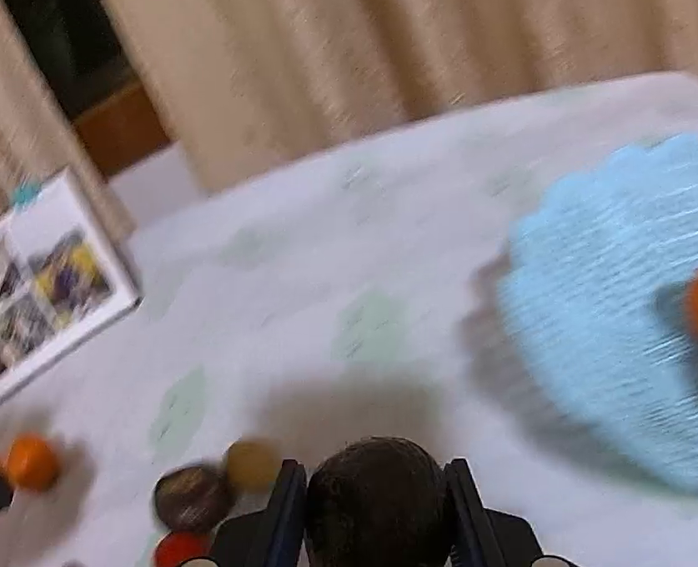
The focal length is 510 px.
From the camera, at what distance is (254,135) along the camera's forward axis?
0.71m

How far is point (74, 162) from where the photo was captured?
0.68m

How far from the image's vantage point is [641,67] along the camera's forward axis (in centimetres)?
66.4

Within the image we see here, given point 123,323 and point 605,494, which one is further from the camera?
point 123,323

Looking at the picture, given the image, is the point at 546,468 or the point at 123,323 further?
the point at 123,323

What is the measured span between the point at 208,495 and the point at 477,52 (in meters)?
0.69

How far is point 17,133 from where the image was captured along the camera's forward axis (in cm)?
60.3

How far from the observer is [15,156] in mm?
617

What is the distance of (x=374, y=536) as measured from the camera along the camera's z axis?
96 mm

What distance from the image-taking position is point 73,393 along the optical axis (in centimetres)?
35.9

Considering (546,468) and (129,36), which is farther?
(129,36)

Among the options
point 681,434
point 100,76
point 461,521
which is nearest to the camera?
point 461,521

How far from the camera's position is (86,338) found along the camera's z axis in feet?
1.40

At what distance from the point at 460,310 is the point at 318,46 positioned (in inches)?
17.13

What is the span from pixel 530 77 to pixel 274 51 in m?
0.34

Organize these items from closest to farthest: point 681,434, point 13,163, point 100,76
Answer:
point 681,434 < point 13,163 < point 100,76

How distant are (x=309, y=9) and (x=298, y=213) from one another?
0.913ft

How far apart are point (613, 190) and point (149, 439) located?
29.1cm

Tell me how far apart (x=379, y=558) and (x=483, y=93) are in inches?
29.19

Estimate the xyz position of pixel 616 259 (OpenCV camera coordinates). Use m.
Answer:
(0.129, -0.015, 0.225)

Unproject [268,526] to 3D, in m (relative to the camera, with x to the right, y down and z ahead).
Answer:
(-0.016, 0.045, 0.088)

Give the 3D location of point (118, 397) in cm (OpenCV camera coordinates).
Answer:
(-16.4, 7.6, 33.0)

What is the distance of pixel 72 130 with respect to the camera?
2.343ft
